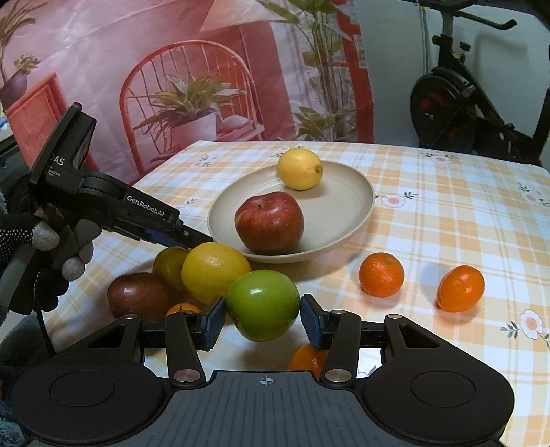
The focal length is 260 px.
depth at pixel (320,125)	0.865 metres.
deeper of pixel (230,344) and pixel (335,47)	Pixel (335,47).
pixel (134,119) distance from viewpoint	0.609 metres.
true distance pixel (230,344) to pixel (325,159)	0.337 metres.
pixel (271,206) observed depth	0.224 metres.
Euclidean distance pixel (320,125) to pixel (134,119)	0.639 metres.
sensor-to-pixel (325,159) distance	0.414 metres.
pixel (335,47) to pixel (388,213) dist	0.804 metres.
